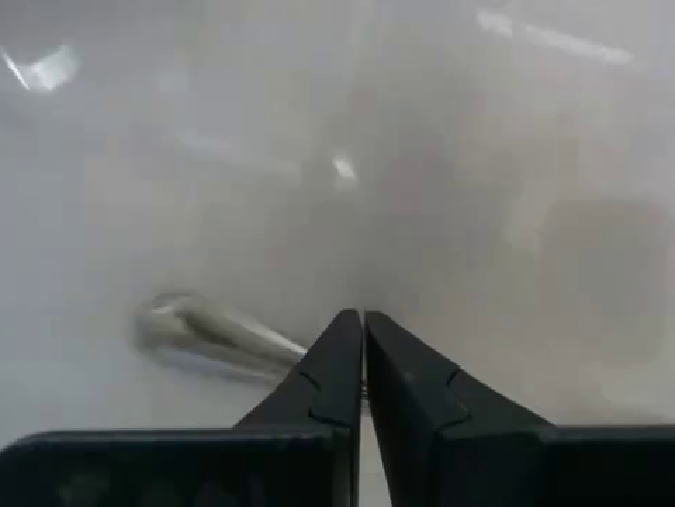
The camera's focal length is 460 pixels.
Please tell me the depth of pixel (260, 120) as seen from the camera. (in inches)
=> Around 4.0 in.
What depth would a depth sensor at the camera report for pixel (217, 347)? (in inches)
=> Around 4.7 in.
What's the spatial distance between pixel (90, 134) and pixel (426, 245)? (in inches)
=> Around 3.3 in.
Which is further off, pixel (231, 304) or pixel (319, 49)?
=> Pixel (231, 304).
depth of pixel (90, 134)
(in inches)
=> Around 4.3 in.
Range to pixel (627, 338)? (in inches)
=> Around 4.0 in.
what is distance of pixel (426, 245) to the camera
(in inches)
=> Around 4.1 in.
